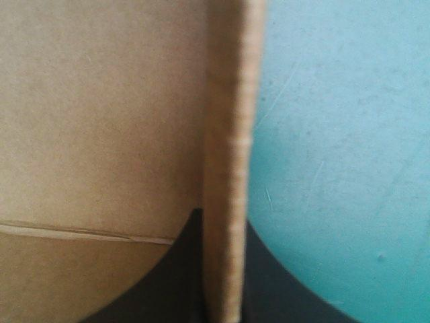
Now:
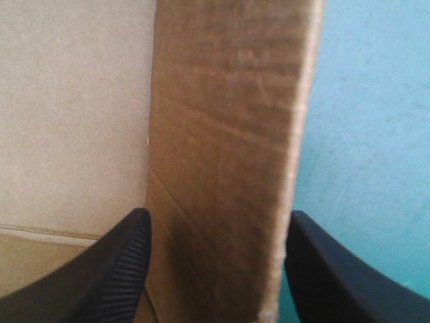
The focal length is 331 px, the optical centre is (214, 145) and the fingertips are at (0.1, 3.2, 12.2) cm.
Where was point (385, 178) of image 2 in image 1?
[359, 156]
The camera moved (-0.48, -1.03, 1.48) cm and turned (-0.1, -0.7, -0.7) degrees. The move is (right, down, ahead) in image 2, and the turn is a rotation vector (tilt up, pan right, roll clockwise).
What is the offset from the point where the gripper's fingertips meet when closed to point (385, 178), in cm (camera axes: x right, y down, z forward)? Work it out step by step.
In image 1: (359, 156)
Lens distortion: small
Without the rotation = (359, 156) rotated by (0.1, 0.7, 0.7) degrees = (364, 157)
Parallax in x = 364 − 385 = -21 px
Pixels from centre = 364 − 214 = 150 px
Depth = (focal length × move right − pixels from centre × move ahead) ÷ parallax = (331 × (-0.48) − 150 × 1.48) ÷ (-21) = (-158.88 − 222) ÷ (-21) = -380.88 ÷ (-21) = 18.1 cm
Right of the camera = (x − centre x) × depth ÷ focal length = (385 − 214) × 18.1 ÷ 331 = 9.4 cm
Down from the camera = (y − centre y) × depth ÷ focal length = (178 − 145) × 18.1 ÷ 331 = 1.8 cm
From the fingertips = (right, down, depth) − fingertips = (9.4, 1.8, 18.1) − (0.1, 3.2, 12.2) = (9.3, -1.4, 5.9) cm
If I closed now, would that point be between the fingertips? no
